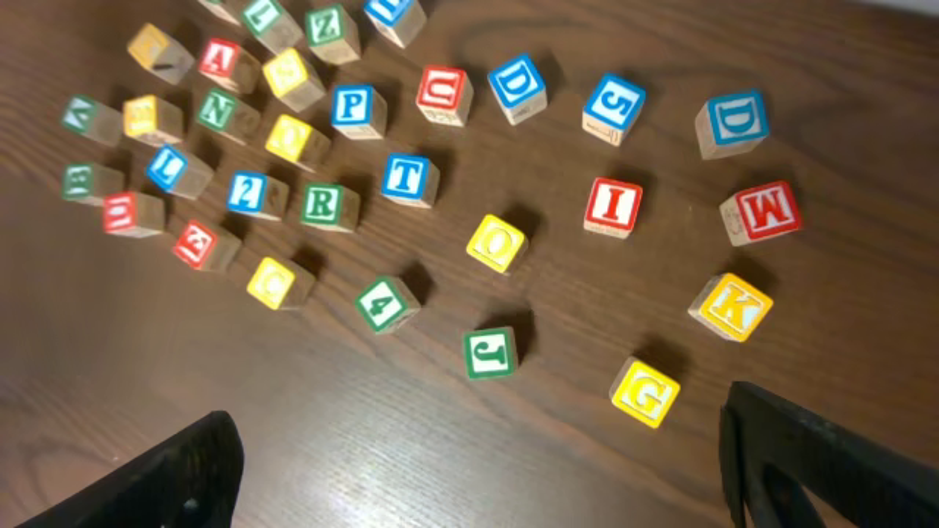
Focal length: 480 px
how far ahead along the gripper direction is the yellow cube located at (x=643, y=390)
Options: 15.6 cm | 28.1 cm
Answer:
15.6 cm
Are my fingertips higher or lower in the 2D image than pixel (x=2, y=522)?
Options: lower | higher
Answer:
higher
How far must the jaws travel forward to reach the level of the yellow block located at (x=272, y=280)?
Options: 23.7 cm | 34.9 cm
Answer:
23.7 cm
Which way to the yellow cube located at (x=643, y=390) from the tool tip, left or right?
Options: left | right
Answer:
right
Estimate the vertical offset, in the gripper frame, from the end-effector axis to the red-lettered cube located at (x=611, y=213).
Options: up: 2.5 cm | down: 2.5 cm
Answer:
down: 2.5 cm
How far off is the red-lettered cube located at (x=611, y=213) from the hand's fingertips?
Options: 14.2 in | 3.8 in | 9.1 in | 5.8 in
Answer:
9.1 in
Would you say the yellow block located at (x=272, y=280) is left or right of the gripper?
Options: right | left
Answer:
left
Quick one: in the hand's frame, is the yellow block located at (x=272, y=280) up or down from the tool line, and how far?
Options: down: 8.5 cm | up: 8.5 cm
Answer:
down: 8.5 cm
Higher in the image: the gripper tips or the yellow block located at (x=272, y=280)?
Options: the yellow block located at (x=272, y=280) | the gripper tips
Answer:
the yellow block located at (x=272, y=280)
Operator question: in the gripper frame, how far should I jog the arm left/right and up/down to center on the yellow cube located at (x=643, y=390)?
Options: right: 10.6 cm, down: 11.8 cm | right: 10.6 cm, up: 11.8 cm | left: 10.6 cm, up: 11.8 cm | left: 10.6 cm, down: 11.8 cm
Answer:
right: 10.6 cm, down: 11.8 cm
